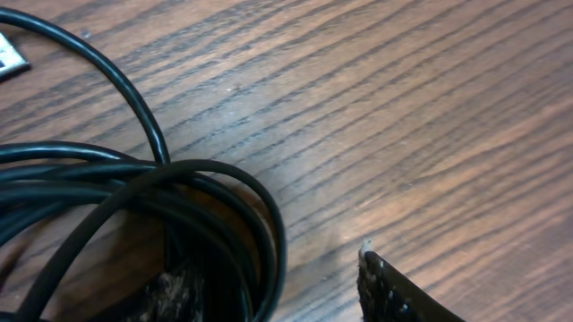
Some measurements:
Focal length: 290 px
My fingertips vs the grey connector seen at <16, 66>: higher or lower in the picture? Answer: Lower
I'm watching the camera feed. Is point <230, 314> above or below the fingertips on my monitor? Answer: Below
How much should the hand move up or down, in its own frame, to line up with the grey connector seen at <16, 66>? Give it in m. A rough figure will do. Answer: Up: 0.06 meters
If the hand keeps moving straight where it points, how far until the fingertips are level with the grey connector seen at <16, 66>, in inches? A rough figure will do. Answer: About 1 inch
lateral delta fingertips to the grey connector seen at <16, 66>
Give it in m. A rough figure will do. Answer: Left: 0.09 meters
